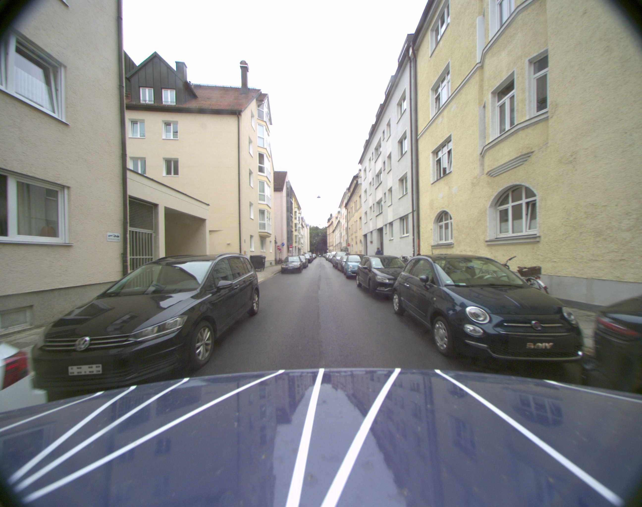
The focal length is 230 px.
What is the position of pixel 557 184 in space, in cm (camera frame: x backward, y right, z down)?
(-545, 568, -173)

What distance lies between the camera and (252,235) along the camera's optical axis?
1923 cm

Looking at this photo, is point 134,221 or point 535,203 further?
point 134,221

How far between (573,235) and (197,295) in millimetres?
7935

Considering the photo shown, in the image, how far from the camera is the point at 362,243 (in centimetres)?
3146

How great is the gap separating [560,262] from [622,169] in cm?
212

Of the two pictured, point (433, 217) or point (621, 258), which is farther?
point (433, 217)

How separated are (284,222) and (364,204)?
13.5 meters

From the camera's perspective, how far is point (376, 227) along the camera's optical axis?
911 inches

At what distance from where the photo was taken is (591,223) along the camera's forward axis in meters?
4.79

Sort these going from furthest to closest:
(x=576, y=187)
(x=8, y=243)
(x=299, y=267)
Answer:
1. (x=299, y=267)
2. (x=576, y=187)
3. (x=8, y=243)

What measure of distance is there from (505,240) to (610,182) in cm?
304

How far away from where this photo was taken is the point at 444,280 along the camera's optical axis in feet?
17.8

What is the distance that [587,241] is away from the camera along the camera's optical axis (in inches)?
192

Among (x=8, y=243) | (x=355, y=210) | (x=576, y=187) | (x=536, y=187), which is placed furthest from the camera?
(x=355, y=210)

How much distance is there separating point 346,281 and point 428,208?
600cm

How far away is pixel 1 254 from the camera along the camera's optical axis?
13.4 feet

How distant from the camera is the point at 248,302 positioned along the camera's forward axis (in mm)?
5317

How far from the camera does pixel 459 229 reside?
9.35 meters

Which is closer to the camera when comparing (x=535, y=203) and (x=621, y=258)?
(x=621, y=258)

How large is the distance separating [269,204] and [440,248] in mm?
17185

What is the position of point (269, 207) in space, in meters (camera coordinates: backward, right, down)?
(-23.17, -5.42, -4.95)

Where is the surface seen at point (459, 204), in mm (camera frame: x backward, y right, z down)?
(-9318, 5681, -2117)
